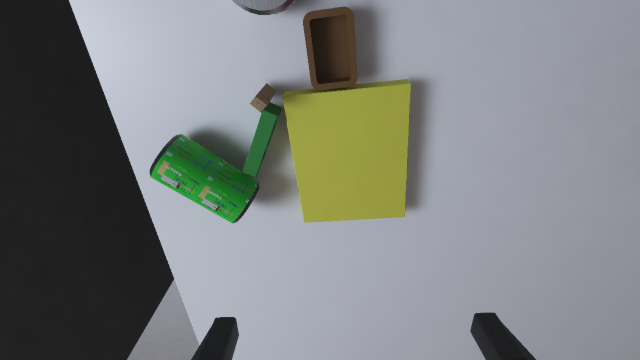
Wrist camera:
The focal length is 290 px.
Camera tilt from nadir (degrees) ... 31
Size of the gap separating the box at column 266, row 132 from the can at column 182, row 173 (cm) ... 0.5
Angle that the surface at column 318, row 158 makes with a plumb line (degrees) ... 90
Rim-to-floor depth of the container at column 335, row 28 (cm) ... 1.9
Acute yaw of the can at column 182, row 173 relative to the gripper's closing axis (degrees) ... 39
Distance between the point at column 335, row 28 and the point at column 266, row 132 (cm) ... 13.7
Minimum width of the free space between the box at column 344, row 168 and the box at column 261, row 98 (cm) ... 1.0
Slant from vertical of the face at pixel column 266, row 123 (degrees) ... 90
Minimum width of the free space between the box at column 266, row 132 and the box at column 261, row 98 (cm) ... 0.5
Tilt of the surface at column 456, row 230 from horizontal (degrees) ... 0
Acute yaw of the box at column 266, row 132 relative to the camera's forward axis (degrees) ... 18
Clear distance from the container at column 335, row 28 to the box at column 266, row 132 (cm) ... 5.1
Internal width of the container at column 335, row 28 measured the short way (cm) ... 3.8
